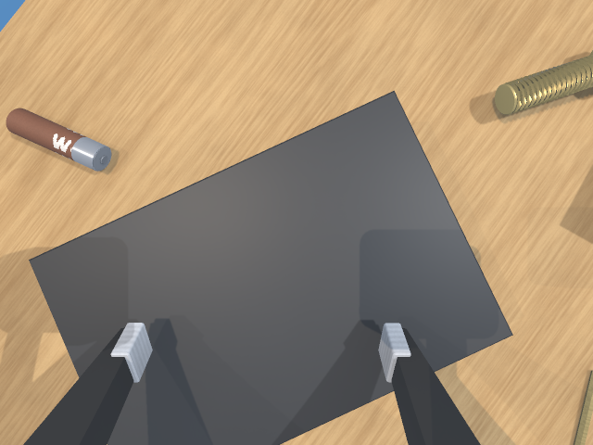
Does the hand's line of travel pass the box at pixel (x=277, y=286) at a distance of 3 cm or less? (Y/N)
Y
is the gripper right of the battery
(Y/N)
Y
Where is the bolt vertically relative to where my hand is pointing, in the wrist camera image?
The bolt is 7.8 cm up.
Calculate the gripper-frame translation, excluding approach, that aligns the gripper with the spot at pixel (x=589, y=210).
Move 17.0 cm right and 1.7 cm up to align with the spot at pixel (x=589, y=210).
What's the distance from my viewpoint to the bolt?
Roughly 16.3 cm from the viewpoint.
